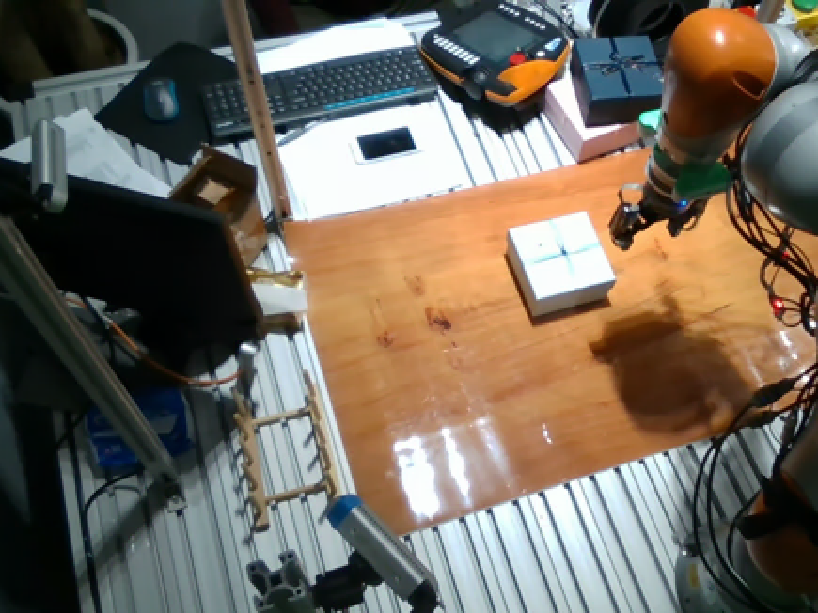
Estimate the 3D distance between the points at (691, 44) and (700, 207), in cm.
35.7
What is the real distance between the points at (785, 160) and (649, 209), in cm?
40.1
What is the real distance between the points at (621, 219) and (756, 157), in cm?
38.4
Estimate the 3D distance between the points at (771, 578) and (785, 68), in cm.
58.7
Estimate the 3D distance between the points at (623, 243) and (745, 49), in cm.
41.5
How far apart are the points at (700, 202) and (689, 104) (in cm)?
28.8
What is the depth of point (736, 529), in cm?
101.4
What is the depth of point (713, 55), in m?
0.945
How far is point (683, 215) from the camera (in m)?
1.275
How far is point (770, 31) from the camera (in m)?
0.996
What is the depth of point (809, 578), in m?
0.947
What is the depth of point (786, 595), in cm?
97.3
